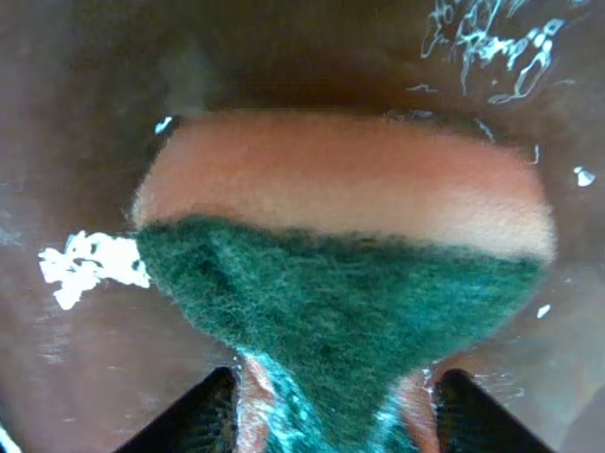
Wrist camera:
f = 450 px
Operator: Give the depth of the sponge located at (344, 218) relative to the camera. A rough figure will do.
Robot: 0.06 metres
Operator: the depth at the spot at pixel (22, 364)? A rough figure will do.
Robot: 0.11 metres
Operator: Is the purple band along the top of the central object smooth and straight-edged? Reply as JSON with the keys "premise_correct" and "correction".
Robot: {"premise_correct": false, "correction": "The band along the top is orange-pink, not purple."}
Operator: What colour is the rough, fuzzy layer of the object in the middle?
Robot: The rough, fuzzy layer is dark green.
Operator: What is the distance between the spot at pixel (380, 22) and the sponge located at (344, 218), measured point to point? A rough figure will do.
Robot: 0.03 metres
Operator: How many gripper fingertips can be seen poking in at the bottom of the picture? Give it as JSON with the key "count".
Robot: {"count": 2}
Operator: What's the depth to the spot at pixel (530, 256)? A rough figure will do.
Robot: 0.07 metres
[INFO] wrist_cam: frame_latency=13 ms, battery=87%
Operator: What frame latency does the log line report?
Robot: The log line reports a frame latency of 13 ms.
